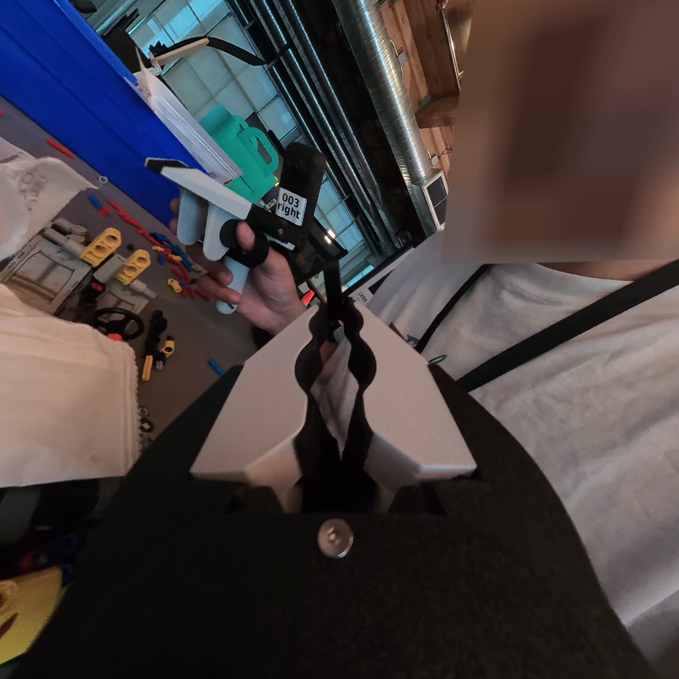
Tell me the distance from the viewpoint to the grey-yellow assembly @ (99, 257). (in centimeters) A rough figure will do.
I'd estimate 15 cm.
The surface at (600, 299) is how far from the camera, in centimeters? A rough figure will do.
Close to 19 cm.
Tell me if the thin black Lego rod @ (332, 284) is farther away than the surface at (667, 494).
Nope.
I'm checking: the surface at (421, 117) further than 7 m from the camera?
Nope.
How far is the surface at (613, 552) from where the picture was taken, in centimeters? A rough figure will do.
16 cm or so.
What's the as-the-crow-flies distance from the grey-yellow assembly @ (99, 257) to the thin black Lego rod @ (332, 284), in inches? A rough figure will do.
About 5 in apart.
